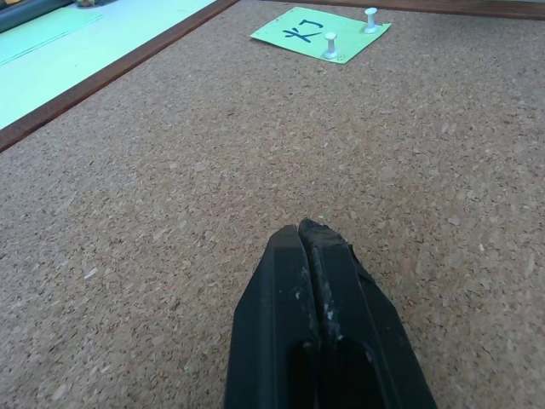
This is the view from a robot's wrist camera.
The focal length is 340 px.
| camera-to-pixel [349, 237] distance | 10.8 centimetres. |
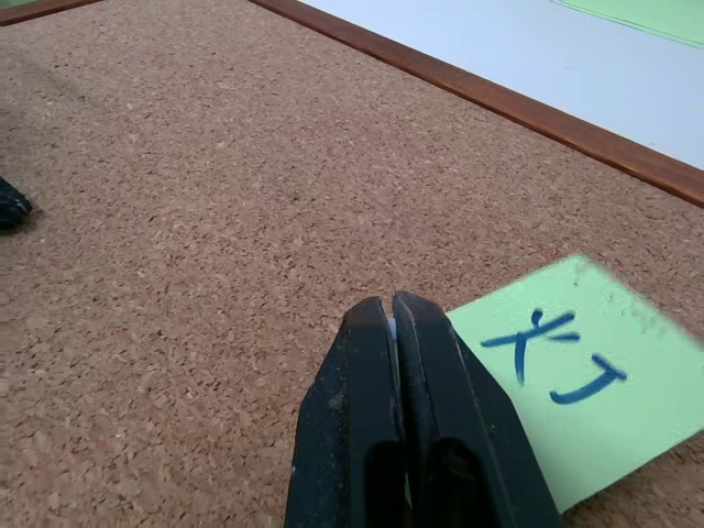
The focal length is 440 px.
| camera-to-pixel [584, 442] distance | 8.7 centimetres. |
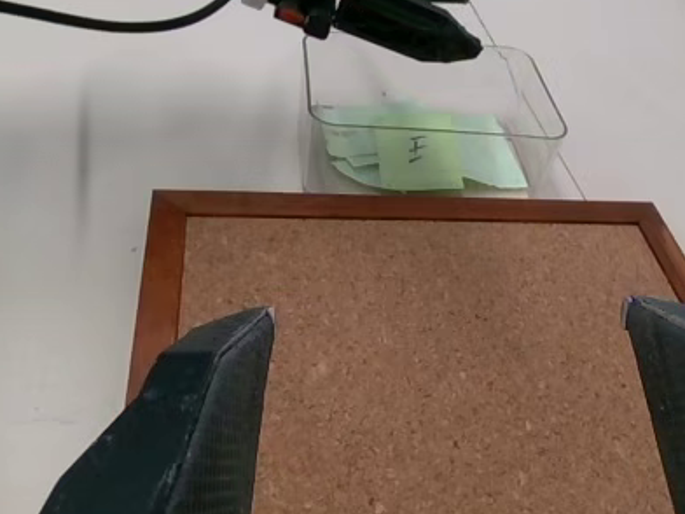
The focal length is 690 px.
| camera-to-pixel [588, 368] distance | 31.9 centimetres. |
